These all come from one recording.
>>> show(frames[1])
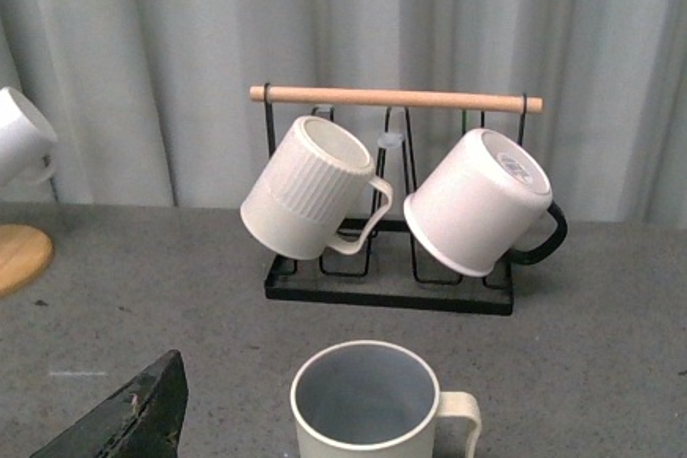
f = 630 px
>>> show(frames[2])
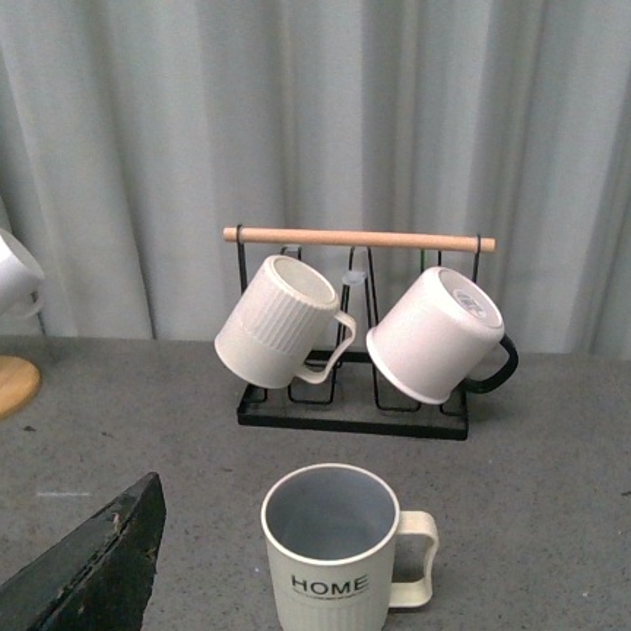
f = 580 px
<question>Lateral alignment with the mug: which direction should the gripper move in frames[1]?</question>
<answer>right</answer>
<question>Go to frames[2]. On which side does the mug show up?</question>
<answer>right</answer>
